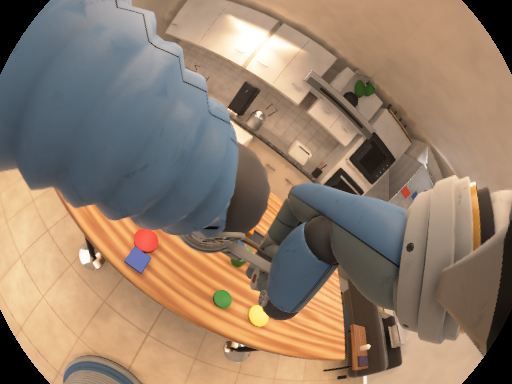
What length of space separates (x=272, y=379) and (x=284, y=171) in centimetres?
267.7

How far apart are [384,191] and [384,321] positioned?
2.15 metres

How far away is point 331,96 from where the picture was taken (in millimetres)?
1850

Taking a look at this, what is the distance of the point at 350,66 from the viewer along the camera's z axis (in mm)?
1808

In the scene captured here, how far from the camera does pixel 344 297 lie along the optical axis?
2058mm

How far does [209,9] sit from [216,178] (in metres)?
3.49

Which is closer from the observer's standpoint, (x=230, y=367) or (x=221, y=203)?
(x=221, y=203)

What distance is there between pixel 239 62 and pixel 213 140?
9.048 feet

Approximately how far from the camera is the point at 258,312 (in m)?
0.50

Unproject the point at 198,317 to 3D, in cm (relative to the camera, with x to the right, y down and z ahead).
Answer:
(-17.2, 37.4, 38.9)

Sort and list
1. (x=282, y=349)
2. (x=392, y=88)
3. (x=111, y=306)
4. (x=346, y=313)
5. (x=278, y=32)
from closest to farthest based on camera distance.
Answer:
(x=282, y=349)
(x=111, y=306)
(x=346, y=313)
(x=392, y=88)
(x=278, y=32)

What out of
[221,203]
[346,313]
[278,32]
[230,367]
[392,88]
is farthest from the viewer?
[278,32]

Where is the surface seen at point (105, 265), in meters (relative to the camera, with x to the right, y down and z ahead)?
(-1.189, 0.581, 0.874)

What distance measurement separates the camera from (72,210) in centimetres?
31.8

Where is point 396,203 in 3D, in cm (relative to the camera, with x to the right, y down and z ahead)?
(203.3, 16.6, 186.3)

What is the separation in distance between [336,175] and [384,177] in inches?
35.75

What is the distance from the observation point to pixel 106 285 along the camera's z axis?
0.78 metres

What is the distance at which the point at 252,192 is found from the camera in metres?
0.10

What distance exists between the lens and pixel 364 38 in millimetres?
974

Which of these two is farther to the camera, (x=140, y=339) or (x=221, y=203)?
(x=140, y=339)

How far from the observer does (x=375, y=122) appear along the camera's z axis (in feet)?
6.23

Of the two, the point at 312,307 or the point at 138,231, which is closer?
the point at 138,231

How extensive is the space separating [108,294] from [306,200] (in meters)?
1.49
